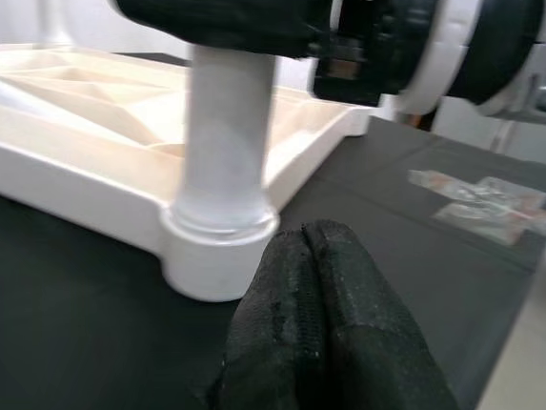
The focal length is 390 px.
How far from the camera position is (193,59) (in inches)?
6.56

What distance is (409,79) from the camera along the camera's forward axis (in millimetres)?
135

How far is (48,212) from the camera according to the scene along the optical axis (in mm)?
259

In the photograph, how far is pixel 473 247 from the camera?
0.30m

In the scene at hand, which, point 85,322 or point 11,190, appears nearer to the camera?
point 85,322

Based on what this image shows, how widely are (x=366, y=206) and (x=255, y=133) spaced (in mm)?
189

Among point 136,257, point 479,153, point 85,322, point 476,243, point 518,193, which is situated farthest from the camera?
point 479,153

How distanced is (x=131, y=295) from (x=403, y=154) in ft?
1.27

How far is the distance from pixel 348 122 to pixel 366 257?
430 mm

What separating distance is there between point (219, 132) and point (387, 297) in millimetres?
129

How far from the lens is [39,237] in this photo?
0.24 meters

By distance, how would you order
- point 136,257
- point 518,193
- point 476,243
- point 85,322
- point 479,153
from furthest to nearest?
point 479,153, point 518,193, point 476,243, point 136,257, point 85,322

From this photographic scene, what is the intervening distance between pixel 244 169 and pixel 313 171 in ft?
0.71

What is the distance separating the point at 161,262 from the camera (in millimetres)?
235

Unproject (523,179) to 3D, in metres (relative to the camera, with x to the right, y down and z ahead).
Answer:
(0.303, -0.031, 0.457)

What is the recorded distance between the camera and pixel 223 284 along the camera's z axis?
0.21 metres

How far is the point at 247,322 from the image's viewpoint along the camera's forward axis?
2.53 inches

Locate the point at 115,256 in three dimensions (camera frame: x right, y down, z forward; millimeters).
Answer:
(-95, 31, 235)

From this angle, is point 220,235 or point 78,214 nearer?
point 220,235

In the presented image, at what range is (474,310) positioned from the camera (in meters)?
0.23

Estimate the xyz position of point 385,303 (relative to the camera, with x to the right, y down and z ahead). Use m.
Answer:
(0.019, 0.016, 0.064)

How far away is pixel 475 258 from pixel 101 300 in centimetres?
25.5

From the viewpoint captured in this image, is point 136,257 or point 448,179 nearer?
point 136,257
